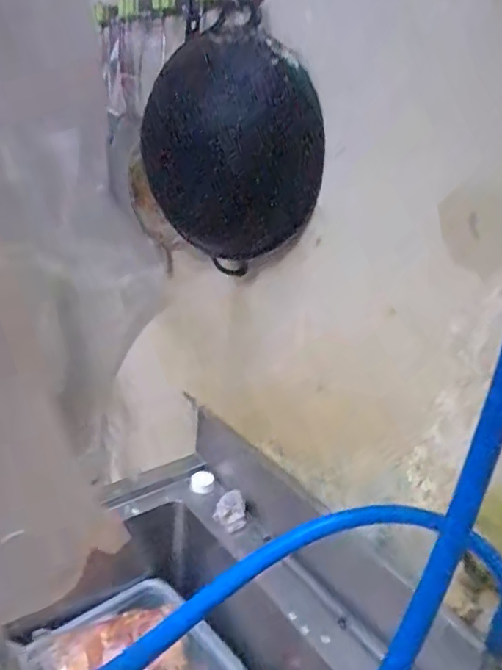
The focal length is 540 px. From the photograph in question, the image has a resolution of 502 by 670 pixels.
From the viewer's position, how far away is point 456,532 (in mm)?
334

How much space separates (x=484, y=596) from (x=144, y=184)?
651mm

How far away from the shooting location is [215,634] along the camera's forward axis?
2.747 ft

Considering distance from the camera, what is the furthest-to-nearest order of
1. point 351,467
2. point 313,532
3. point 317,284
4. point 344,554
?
point 344,554 → point 317,284 → point 351,467 → point 313,532

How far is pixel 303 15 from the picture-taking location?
69.9cm

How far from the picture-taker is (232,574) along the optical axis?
0.460 m

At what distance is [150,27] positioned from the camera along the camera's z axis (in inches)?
32.00

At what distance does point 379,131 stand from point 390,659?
2.543 ft

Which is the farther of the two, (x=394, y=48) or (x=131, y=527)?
(x=131, y=527)

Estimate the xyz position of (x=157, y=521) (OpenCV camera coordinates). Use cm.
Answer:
(-15.9, 31.6, 90.8)

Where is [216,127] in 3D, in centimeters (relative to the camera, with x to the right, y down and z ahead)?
(-4.6, -28.0, 72.3)

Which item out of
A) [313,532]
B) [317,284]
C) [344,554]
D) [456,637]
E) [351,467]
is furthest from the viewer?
[344,554]

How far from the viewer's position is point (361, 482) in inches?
27.42

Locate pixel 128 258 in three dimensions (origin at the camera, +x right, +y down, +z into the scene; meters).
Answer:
(-0.213, -0.134, 0.935)

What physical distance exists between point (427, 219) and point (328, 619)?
571 mm

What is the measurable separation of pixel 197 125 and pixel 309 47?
0.190m

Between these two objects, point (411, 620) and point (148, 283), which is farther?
point (148, 283)

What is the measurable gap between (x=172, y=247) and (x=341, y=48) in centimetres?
38.0

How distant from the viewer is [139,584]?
36.67 inches

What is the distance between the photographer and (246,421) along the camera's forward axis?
35.71 inches

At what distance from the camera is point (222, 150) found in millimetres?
751

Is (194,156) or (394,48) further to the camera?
(394,48)

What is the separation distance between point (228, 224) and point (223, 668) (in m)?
0.673
